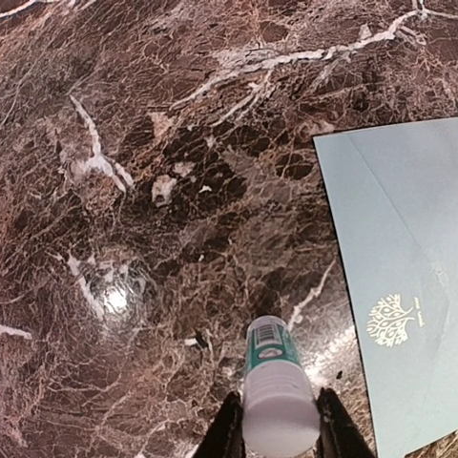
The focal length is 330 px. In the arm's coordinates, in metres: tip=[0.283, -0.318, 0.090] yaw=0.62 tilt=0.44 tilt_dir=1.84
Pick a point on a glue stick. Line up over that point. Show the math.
Glue stick: at (280, 385)
Going straight down, the gripper lands at: (282, 404)
Gap right in the picture ~ -0.001 m
Gap up in the picture ~ 0.009 m
Picture right, in the arm's axes = (cos(yaw), sin(yaw)) = (cos(0.62), sin(0.62)) = (0.814, 0.581)
Picture up, in the arm's axes = (-sin(yaw), cos(yaw)) = (-0.581, 0.814)
Move = gap right * picture right + gap up * picture up = -0.001 * (0.814, 0.581) + 0.009 * (-0.581, 0.814) = (-0.006, 0.007) m
New position = tip + move = (0.283, -0.318) + (-0.006, 0.007) = (0.277, -0.311) m
Length of the move = sqrt((-0.006)**2 + 0.007**2) = 0.009 m
Lined up to begin with (within 0.02 m)? 0.009 < 0.02, so yes
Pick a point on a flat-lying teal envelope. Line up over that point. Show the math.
Flat-lying teal envelope: at (411, 267)
Going straight down, the gripper lands at: (282, 404)
Gap right in the picture ~ 0.090 m
Gap up in the picture ~ 0.031 m
Picture right, in the arm's axes = (cos(yaw), sin(yaw)) = (cos(0.62), sin(0.62)) = (0.814, 0.581)
Picture up, in the arm's axes = (-sin(yaw), cos(yaw)) = (-0.581, 0.814)
Move = gap right * picture right + gap up * picture up = 0.090 * (0.814, 0.581) + 0.031 * (-0.581, 0.814) = (0.055, 0.078) m
New position = tip + move = (0.283, -0.318) + (0.055, 0.078) = (0.338, -0.240) m
Length of the move = sqrt(0.055**2 + 0.078**2) = 0.095 m
Lined up to begin with (within 0.02 m)? 0.095 >= 0.02, so no
